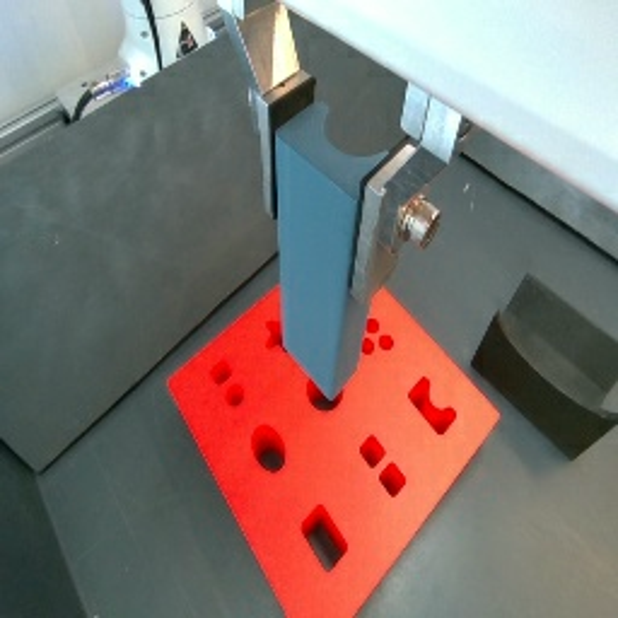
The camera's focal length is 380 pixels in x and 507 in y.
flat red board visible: Yes
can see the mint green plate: No
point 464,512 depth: 35.8 centimetres
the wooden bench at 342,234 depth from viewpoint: Not in the image
